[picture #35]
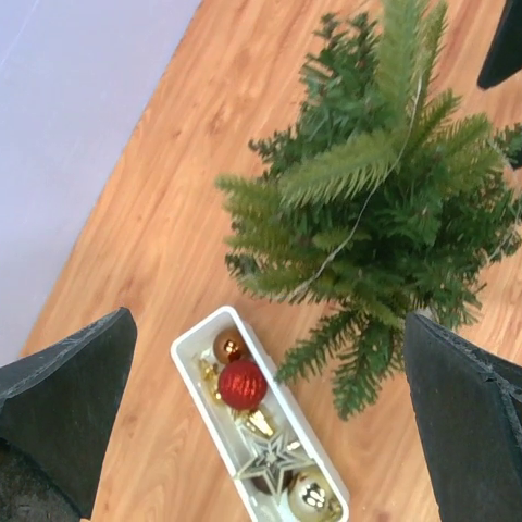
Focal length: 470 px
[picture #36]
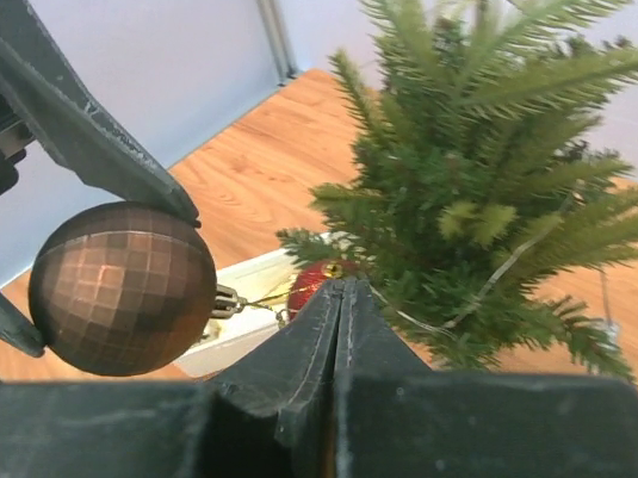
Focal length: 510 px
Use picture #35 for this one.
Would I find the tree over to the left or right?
right
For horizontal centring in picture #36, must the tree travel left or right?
left
